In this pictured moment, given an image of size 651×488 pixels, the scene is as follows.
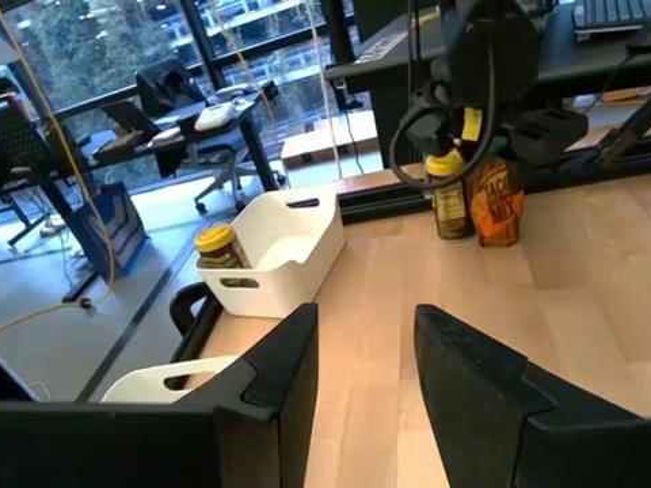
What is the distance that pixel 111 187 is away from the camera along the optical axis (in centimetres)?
274.2

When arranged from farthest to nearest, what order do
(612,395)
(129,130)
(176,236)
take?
1. (176,236)
2. (129,130)
3. (612,395)

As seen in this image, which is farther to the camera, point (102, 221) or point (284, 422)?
point (102, 221)

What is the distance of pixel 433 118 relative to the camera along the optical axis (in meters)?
0.390

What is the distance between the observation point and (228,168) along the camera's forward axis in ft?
9.953

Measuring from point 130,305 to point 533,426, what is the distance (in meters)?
2.589

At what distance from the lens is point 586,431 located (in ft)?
0.152

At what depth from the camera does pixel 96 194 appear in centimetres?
259.2

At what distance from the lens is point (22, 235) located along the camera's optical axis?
3530 mm

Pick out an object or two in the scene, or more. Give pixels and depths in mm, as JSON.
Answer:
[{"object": "yellow-lidded jar", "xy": [216, 251], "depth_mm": 519}, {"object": "orange spice packet", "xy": [499, 201], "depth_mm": 503}]

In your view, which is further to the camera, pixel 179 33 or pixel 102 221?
pixel 179 33

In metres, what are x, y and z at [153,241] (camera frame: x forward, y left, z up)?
(3.009, 1.190, 0.013)

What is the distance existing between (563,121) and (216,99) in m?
2.231

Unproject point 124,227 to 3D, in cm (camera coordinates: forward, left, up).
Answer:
(279.2, 130.0, 10.8)

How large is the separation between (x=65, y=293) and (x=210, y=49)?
2013 millimetres

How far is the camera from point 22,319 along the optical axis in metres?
2.603

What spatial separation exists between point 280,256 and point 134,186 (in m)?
3.154

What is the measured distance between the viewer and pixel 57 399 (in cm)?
188.2
